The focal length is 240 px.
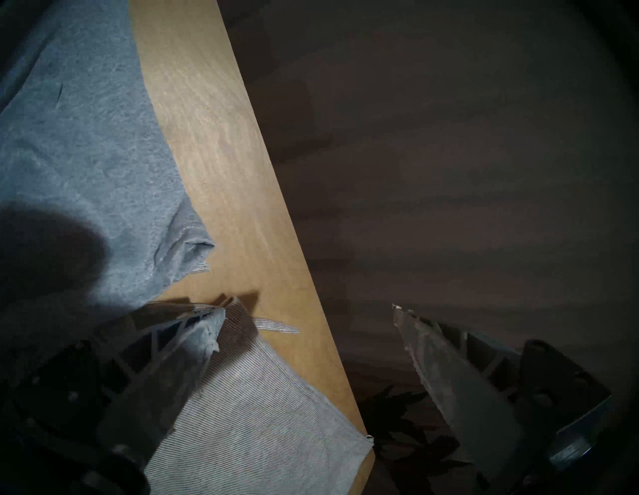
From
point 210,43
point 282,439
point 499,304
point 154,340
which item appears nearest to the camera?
point 154,340

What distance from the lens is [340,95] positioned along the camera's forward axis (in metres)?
0.643

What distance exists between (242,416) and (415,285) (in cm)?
76.1

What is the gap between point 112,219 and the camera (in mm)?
96

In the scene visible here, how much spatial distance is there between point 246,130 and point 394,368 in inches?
46.79

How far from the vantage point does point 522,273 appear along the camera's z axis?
0.623 metres

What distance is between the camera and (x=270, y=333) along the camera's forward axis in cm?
22.1

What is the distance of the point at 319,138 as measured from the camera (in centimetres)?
73.6

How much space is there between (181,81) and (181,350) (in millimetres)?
169

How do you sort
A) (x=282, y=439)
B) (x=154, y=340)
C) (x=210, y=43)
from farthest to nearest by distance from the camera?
(x=282, y=439), (x=210, y=43), (x=154, y=340)

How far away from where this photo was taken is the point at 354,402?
38.7 cm

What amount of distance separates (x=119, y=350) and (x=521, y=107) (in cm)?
75.0

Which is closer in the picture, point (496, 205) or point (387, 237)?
point (496, 205)

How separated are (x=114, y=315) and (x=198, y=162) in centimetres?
11.0

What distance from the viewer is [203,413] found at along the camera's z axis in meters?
0.142

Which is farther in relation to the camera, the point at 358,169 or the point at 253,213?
the point at 358,169

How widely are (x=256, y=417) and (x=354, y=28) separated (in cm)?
78.4

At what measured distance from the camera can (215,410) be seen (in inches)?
5.97

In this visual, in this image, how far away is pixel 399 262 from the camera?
2.658 feet

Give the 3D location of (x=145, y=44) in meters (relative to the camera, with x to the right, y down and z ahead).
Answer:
(-0.108, -0.128, 0.121)

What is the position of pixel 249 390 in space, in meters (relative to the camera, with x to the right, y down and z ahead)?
(-0.049, 0.109, 0.174)

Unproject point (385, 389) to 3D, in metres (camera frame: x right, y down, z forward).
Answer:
(0.341, 0.696, 1.114)

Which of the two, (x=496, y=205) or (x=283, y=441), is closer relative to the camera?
(x=283, y=441)
